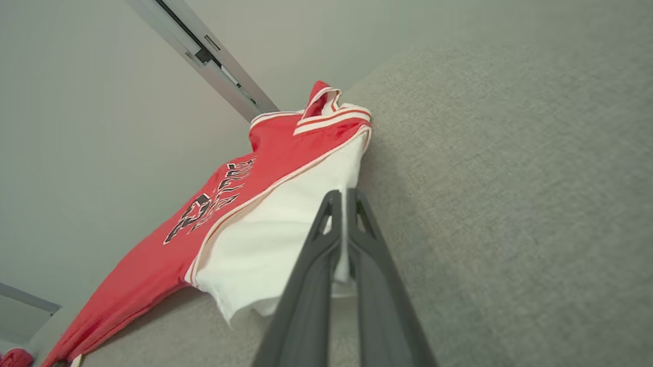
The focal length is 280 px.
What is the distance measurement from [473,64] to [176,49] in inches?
19.78

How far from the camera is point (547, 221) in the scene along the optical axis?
11.8 centimetres

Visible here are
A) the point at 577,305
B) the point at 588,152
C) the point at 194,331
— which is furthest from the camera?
the point at 194,331

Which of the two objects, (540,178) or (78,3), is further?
(78,3)

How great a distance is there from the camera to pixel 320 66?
22.03 inches

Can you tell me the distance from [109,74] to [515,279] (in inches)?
25.83

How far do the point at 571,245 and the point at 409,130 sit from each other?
12.2 cm

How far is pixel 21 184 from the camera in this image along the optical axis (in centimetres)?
59.1

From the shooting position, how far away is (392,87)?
25.8 cm

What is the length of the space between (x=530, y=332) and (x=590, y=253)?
3.9cm

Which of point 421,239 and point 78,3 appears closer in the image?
point 421,239

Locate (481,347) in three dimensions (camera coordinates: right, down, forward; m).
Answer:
(0.059, 0.063, 0.105)

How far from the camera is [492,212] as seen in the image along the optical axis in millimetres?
134

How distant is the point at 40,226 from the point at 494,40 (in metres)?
0.963

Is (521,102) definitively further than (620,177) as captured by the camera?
Yes

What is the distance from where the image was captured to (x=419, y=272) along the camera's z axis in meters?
0.136

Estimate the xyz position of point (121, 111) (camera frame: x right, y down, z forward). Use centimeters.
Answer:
(-40.0, -14.2, 54.1)

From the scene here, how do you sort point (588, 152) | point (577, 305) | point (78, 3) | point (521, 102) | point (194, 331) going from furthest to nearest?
point (78, 3) > point (194, 331) > point (521, 102) > point (588, 152) > point (577, 305)

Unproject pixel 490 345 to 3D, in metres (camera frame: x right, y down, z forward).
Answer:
(0.062, 0.062, 0.104)

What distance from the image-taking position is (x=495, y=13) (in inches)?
9.49

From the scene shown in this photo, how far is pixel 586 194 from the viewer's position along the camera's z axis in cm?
11.6

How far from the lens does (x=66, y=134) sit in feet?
1.799

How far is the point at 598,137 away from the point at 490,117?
5.6 centimetres
